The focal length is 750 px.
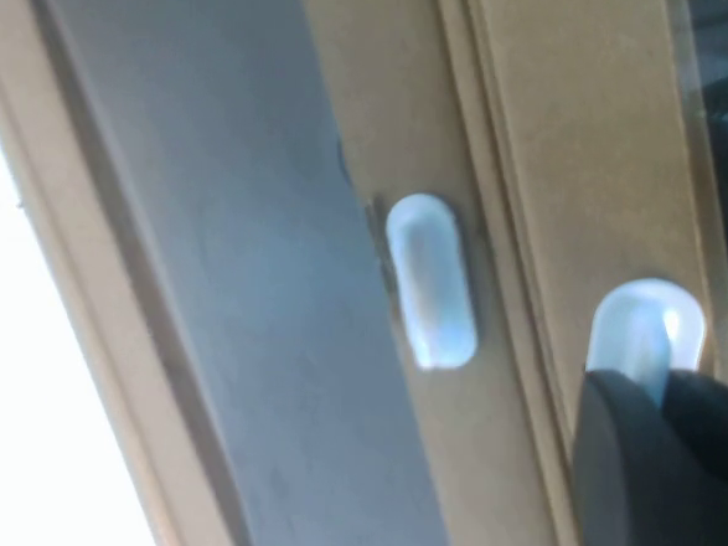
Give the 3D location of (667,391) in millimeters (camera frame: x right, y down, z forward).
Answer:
(42, 16, 105)

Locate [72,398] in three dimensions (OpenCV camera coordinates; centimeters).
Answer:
(-9.0, 3.9, 23.1)

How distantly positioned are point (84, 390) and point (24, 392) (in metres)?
0.020

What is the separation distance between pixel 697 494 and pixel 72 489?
0.711 ft

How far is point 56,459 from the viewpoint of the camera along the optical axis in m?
0.225

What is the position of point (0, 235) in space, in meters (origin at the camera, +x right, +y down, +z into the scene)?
(-0.104, -0.011, 0.216)

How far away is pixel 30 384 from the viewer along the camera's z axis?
0.723 ft

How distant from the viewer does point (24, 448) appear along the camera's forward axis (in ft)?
0.713

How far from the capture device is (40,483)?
22.0 cm

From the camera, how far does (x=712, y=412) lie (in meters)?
0.094

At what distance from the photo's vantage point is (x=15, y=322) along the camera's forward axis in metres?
0.218

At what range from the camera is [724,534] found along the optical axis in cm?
4.5

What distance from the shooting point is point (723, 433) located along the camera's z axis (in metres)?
0.088

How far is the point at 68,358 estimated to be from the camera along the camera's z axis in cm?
23.1
